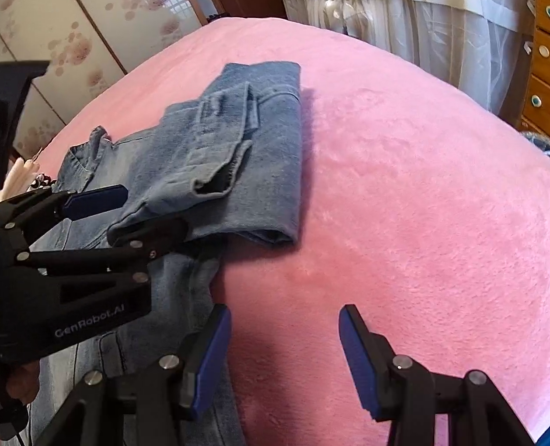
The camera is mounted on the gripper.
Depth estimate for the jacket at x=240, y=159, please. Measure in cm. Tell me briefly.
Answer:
From the lens, the jacket at x=240, y=159 is about 18.1 cm away.
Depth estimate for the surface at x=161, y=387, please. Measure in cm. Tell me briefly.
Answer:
From the lens, the surface at x=161, y=387 is about 6.1 cm away.
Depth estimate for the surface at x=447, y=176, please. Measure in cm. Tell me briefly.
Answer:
From the lens, the surface at x=447, y=176 is about 14.8 cm away.
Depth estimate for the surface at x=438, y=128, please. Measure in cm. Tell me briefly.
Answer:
From the lens, the surface at x=438, y=128 is about 17.5 cm away.
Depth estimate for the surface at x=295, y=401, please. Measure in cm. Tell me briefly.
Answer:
From the lens, the surface at x=295, y=401 is about 11.2 cm away.
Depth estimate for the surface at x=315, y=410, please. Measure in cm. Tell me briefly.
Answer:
From the lens, the surface at x=315, y=410 is about 10.6 cm away.
